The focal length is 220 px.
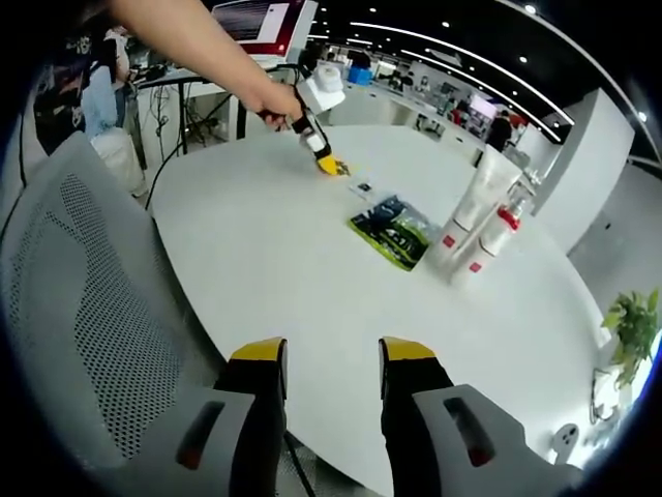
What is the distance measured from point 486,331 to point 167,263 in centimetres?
43.3

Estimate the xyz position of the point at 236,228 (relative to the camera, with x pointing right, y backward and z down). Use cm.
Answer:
(-12.5, -26.3, -2.1)

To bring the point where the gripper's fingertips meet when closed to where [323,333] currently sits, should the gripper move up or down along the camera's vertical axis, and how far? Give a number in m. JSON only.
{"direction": "down", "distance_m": 0.031}

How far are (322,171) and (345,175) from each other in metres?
0.051

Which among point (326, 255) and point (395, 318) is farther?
point (326, 255)

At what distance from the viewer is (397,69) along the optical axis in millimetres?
3737

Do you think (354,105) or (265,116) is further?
(354,105)

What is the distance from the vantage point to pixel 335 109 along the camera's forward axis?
264.7 cm

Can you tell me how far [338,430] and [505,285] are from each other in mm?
388

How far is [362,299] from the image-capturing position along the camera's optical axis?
23.9cm

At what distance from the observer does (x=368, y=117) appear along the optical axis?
2447 mm

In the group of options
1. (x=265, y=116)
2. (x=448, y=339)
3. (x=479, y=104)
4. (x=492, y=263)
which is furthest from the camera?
(x=479, y=104)

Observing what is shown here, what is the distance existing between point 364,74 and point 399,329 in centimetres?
319.0

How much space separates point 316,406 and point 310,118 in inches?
14.65

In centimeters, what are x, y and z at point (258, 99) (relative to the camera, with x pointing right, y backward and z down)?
(-11.2, -26.1, -21.6)

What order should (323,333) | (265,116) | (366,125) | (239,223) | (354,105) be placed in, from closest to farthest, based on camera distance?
1. (323,333)
2. (239,223)
3. (265,116)
4. (366,125)
5. (354,105)

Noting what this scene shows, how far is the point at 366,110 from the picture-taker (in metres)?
2.403

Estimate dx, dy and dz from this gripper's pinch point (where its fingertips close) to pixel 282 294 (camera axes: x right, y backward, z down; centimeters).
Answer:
(-6.3, -9.1, -0.4)

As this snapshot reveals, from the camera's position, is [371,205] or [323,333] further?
[371,205]

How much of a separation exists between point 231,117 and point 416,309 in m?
1.979

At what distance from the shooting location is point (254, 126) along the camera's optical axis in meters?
1.817

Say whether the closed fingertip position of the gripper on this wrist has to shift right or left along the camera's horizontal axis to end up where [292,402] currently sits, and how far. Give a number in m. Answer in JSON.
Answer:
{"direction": "left", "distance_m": 0.046}

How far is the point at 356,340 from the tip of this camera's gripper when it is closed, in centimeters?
8.7

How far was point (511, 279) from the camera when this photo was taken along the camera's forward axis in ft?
1.129

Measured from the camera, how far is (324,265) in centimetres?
25.8

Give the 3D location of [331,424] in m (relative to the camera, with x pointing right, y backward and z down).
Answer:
(-0.001, -0.141, 0.153)

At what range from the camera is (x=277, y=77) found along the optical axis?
9.981 feet
